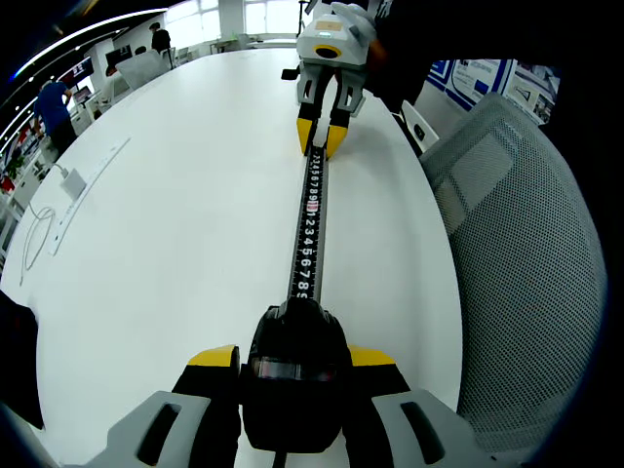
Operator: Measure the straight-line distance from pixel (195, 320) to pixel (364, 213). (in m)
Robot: 0.194 m
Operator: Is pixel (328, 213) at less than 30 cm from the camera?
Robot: yes
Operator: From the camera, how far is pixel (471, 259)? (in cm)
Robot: 19.4 cm
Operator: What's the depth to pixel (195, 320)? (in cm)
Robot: 15.1 cm
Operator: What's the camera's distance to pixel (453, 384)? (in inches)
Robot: 4.9 in
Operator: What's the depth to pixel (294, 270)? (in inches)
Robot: 6.8 in
